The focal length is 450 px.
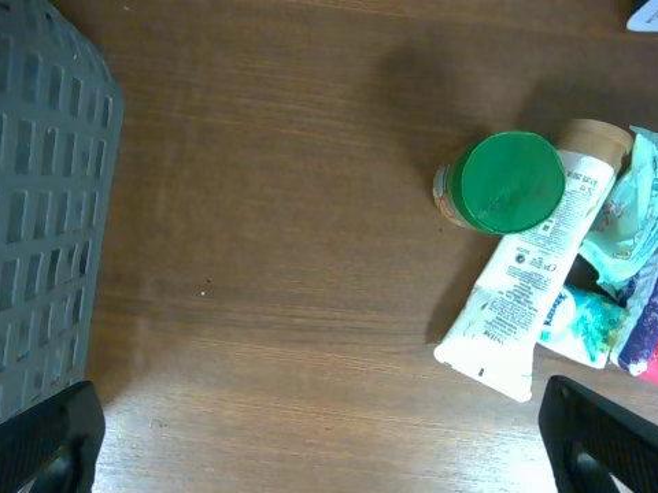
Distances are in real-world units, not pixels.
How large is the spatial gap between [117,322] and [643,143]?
0.437m

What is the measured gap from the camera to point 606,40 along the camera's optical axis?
354 mm

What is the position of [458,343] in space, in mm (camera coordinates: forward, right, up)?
(357, 104, -77)

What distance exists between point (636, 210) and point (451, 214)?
0.132 metres

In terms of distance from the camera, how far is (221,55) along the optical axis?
0.360m

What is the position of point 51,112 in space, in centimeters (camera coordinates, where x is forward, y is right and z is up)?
(25.1, -15.9, 7.6)

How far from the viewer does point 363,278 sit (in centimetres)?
37.5

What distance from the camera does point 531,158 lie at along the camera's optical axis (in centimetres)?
28.0

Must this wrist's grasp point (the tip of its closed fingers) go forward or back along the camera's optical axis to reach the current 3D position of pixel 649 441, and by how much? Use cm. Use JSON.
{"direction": "back", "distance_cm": 2.6}

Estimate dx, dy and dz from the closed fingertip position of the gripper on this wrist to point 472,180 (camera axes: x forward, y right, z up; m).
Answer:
(0.187, 0.092, 0.076)

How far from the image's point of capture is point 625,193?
0.326 metres

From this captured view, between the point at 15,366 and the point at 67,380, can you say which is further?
the point at 67,380

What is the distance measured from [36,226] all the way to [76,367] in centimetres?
15.4

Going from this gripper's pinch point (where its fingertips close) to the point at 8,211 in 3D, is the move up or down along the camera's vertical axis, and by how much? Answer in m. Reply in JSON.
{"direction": "up", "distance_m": 0.052}

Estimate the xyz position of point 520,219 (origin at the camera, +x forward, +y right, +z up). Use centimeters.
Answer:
(28.5, 12.2, 1.7)

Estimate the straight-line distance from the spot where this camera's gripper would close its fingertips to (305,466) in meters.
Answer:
0.338

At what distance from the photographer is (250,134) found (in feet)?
1.200

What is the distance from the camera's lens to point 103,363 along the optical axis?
38.6cm

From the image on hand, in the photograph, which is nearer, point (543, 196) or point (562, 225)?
point (543, 196)

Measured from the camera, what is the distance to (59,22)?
0.257m

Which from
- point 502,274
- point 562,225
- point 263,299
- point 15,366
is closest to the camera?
point 15,366

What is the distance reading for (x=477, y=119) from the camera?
0.362 m

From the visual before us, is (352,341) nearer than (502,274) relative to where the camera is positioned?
No

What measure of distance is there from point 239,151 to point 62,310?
0.585 ft

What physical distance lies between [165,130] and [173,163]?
28 millimetres

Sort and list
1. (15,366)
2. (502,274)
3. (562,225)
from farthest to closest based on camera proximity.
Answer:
1. (502,274)
2. (562,225)
3. (15,366)

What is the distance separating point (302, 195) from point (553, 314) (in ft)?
0.709
